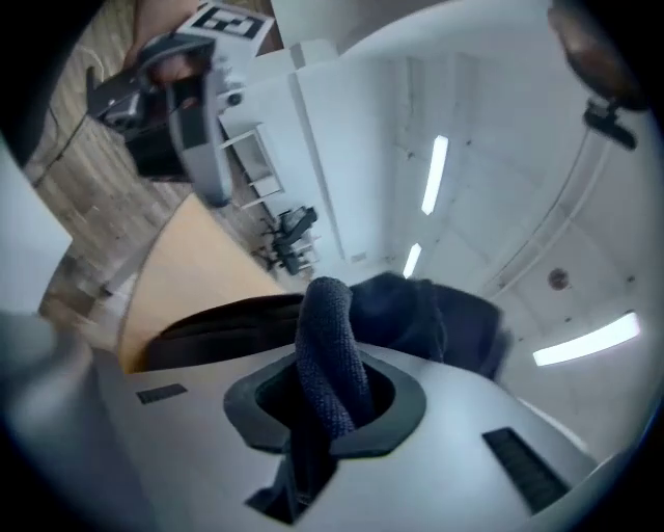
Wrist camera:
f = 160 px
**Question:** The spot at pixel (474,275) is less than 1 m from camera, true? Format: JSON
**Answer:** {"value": false}

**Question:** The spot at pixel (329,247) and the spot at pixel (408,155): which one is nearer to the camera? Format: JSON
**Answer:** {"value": "spot at pixel (408,155)"}

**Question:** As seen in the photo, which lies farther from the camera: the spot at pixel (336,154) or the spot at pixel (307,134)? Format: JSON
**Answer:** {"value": "spot at pixel (336,154)"}

